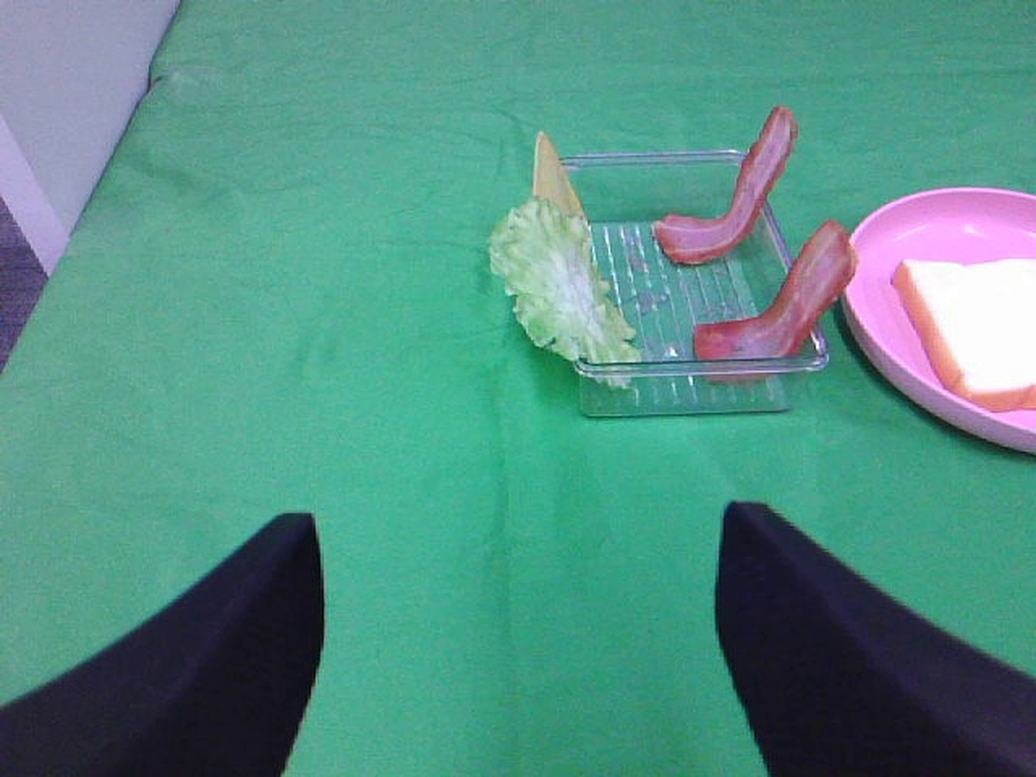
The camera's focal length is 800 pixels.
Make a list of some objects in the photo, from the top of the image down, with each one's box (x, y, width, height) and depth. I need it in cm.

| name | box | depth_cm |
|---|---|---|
| red bacon strip | [654, 107, 144, 157] | 54.8 |
| white bread slice | [533, 131, 53, 86] | 49.1 |
| pink plate | [843, 188, 193, 265] | 54.1 |
| green lettuce leaf | [489, 197, 152, 166] | 44.3 |
| red bacon strip | [693, 220, 163, 141] | 42.1 |
| white bread slice | [892, 259, 144, 152] | 46.3 |

